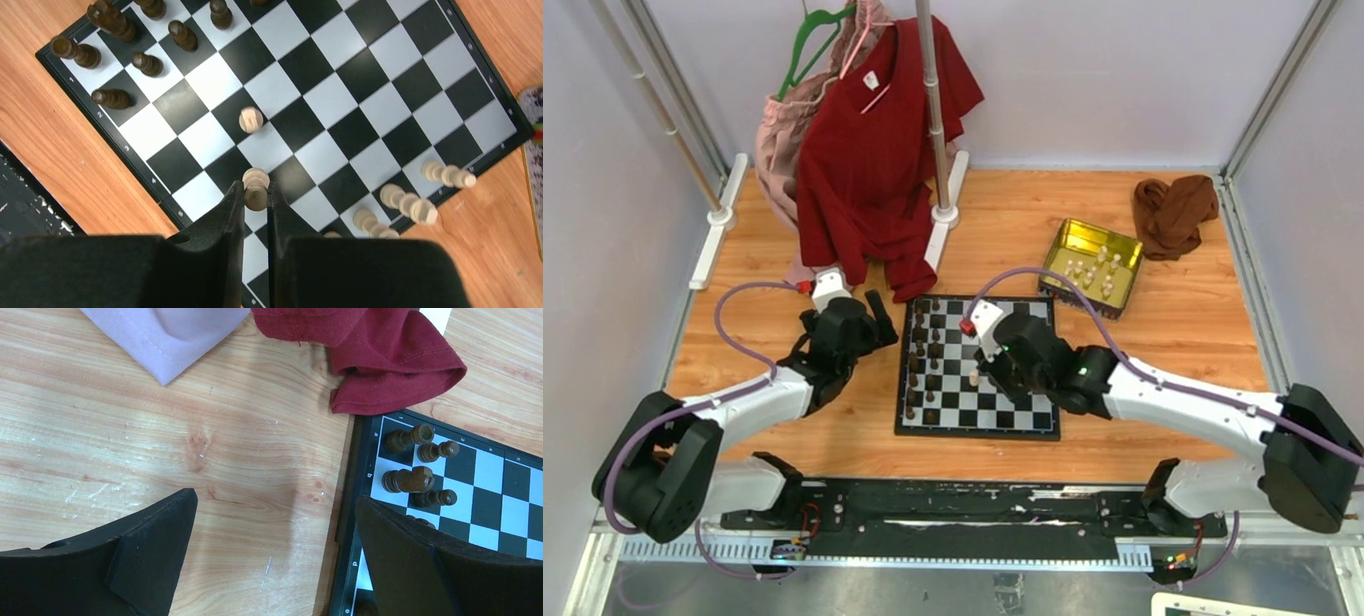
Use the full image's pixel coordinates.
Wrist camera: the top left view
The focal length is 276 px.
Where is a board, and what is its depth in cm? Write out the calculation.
Position in the image: (358, 77)
Opposite edges: (87, 119), (525, 119)
Size in the image = 525 - 87 = 438 px
Real size: about 34.5 cm
Distance = focal length * real size / size in the image = 276 * 34.5 / 438 = 21.7 cm
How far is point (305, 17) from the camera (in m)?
0.205
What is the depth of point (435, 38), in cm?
21.2
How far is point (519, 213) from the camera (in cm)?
24.9
